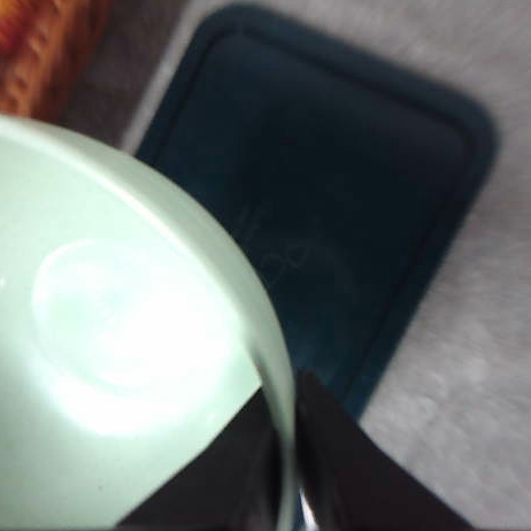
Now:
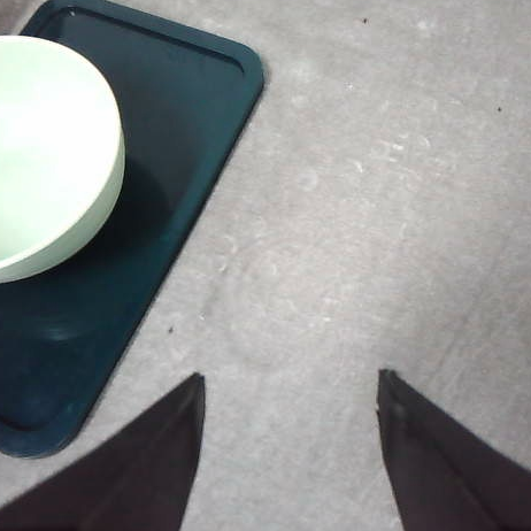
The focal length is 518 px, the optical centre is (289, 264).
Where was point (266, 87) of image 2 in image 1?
[497, 160]
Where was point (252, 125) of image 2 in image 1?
[473, 219]
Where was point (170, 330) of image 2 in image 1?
hidden
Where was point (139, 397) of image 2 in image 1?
out of view
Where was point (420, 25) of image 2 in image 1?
out of view
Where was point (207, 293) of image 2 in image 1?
[410, 446]
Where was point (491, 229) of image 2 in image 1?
out of view
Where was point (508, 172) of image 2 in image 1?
out of view
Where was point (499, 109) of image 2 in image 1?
out of view
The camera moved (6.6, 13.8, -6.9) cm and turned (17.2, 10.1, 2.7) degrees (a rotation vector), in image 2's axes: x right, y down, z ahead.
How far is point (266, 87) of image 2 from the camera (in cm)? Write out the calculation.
Match in image 1: (497, 160)
Lens distortion: small
Corrected for the turn = (497, 160) rotated by (-17.2, -10.1, -2.7) degrees = (393, 312)
Shift in y = 312 − 87 = 225 px
Pixels from centre = 312 − 264 = 48 px
Depth = (focal length × move down − pixels from centre × move ahead) ÷ shift = (518 × 13.8 − 48 × (-6.9)) ÷ 225 = (7148.4 − (-331.2)) ÷ 225 = 7479.6 ÷ 225 = 33.2 cm
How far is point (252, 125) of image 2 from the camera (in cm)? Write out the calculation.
Match in image 1: (473, 219)
Lens distortion: small
Corrected for the turn = (473, 219) rotated by (-17.2, -10.1, -2.7) degrees = (378, 369)
Shift in y = 369 − 125 = 244 px
Pixels from centre = 369 − 264 = 105 px
Depth = (focal length × move down − pixels from centre × move ahead) ÷ shift = (518 × 13.8 − 105 × (-6.9)) ÷ 244 = (7148.4 − (-724.5)) ÷ 244 = 7872.9 ÷ 244 = 32.3 cm
